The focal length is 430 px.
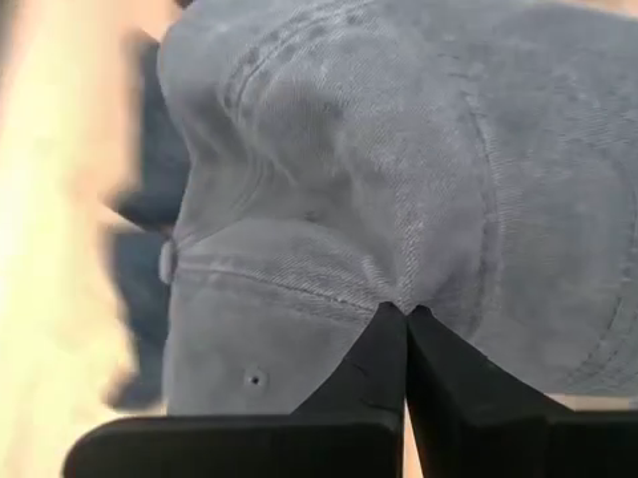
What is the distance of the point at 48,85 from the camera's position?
1.635 feet

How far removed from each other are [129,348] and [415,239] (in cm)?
40.2

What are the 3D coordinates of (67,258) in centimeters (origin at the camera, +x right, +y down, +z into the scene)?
(-25.9, 2.0, 46.5)

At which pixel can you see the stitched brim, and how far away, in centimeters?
(618, 252), 13.6 centimeters

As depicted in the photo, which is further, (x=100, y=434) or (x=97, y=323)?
(x=97, y=323)

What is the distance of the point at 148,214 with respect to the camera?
41.1 cm

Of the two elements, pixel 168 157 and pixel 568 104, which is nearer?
pixel 568 104

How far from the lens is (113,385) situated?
438mm

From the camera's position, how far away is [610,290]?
13.7 centimetres

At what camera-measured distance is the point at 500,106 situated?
14.2 centimetres

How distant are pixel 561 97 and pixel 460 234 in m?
0.066

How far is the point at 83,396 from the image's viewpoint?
440 mm

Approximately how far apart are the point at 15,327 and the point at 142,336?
144 millimetres

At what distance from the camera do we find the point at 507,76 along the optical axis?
14.4 centimetres

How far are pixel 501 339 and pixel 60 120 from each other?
0.515 meters

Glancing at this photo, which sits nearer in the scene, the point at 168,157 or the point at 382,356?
the point at 382,356

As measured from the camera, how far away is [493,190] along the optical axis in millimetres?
134

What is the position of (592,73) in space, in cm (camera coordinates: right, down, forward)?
(9.6, -5.8, 14.3)
